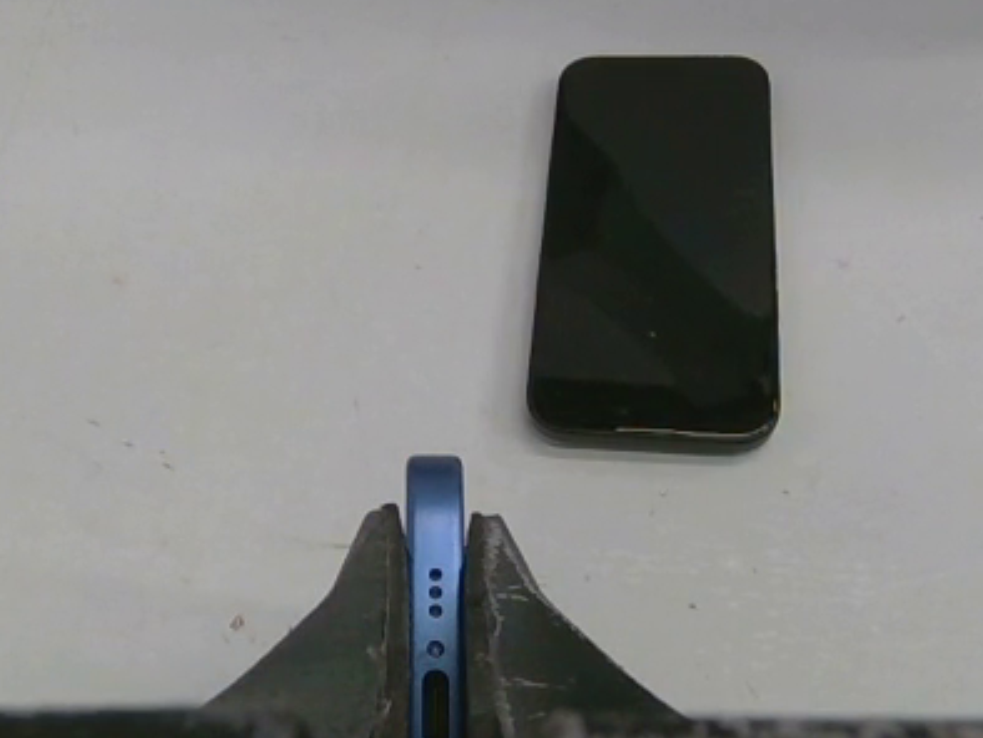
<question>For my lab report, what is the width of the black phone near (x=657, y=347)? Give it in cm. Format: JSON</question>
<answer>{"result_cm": 7.0}</answer>
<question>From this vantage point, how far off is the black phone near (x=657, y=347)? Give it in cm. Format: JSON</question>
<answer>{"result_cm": 28.5}</answer>
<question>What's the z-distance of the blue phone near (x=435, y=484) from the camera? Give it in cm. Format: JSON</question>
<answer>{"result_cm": 12.9}</answer>
